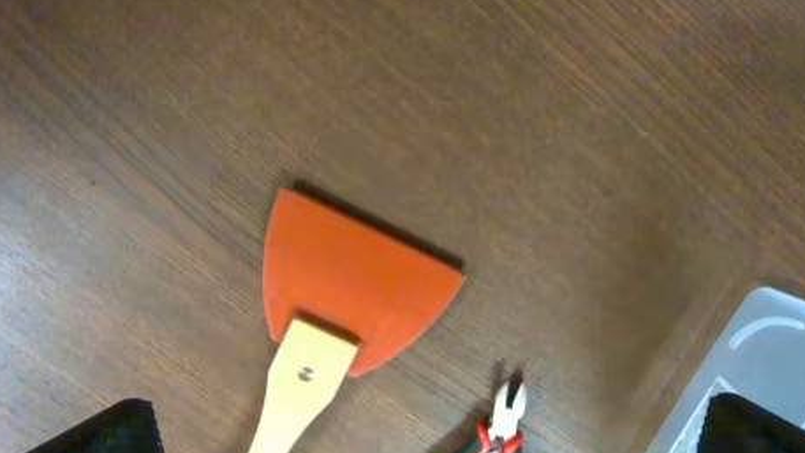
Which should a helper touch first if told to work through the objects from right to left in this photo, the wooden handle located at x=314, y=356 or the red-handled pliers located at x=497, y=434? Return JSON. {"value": "the red-handled pliers"}
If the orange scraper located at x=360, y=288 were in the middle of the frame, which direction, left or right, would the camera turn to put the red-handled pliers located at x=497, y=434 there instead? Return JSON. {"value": "right"}
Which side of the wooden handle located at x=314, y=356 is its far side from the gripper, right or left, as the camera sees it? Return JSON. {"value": "left"}
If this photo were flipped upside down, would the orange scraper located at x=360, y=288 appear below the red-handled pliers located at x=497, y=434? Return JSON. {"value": "yes"}
